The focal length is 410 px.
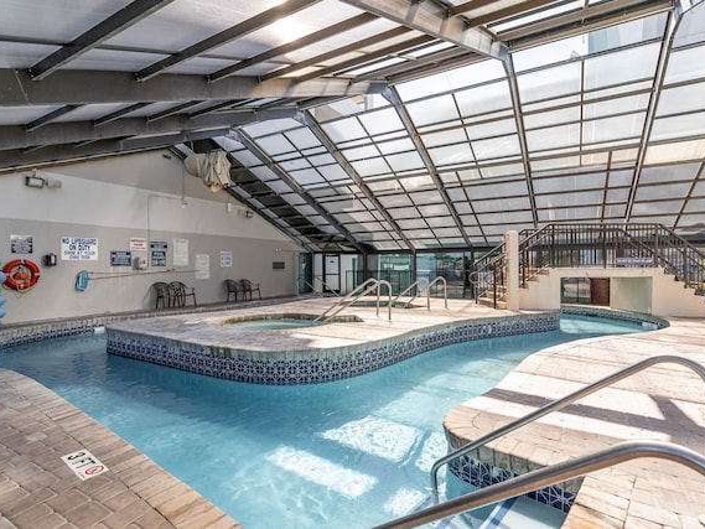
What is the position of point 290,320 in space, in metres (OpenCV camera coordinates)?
(-1.35, 1.21, 8.77)

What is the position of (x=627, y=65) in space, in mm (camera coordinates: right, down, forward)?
(4854, -3525, 7297)

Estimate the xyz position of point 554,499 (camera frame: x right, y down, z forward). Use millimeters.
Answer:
(1155, 1349, 2354)

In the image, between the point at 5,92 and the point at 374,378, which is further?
the point at 374,378

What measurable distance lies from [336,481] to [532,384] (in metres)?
2.02

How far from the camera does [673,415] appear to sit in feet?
9.95

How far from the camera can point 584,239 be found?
466 inches

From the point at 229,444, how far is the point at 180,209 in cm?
987

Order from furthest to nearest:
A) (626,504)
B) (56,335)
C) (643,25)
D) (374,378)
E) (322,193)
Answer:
1. (322,193)
2. (56,335)
3. (643,25)
4. (374,378)
5. (626,504)

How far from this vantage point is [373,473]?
3.07m

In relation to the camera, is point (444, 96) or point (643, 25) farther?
point (444, 96)

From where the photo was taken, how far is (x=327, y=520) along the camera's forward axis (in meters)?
2.53

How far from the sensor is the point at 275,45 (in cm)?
472

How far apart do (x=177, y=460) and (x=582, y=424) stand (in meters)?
3.09

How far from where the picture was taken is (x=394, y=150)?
10.3m

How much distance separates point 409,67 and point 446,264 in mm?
8810

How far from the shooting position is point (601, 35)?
6.82 m

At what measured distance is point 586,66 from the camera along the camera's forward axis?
738cm

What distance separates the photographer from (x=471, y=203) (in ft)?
38.4

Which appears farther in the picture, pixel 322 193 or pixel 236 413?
pixel 322 193

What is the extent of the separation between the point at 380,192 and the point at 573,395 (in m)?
10.7

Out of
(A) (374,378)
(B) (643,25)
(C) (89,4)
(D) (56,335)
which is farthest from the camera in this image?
(D) (56,335)

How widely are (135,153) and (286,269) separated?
22.4 feet
